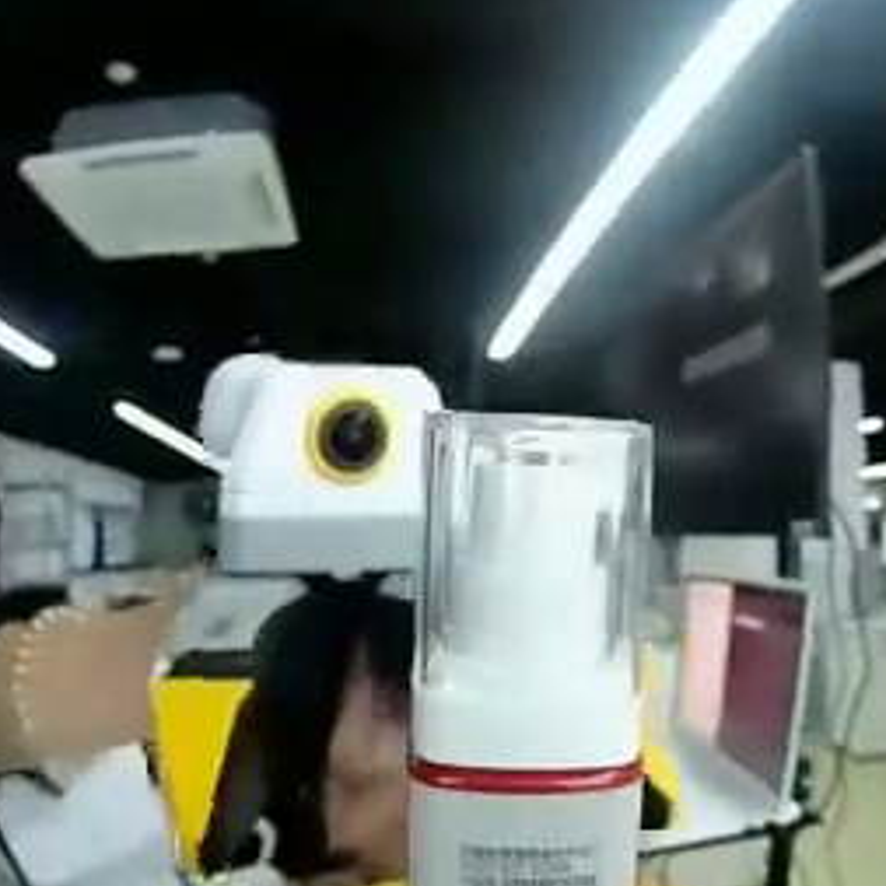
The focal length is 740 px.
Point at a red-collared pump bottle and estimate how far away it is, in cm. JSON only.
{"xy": [534, 565], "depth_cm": 8.3}
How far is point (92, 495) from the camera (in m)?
5.419
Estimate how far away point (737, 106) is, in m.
2.494
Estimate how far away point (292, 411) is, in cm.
21.4
